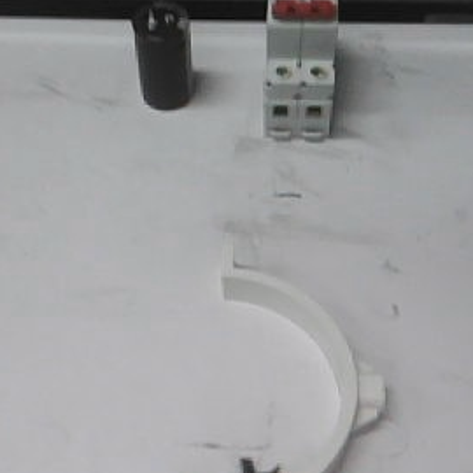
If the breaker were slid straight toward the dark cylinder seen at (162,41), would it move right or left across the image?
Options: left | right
left

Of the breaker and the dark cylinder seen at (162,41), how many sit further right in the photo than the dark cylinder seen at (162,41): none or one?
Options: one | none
one

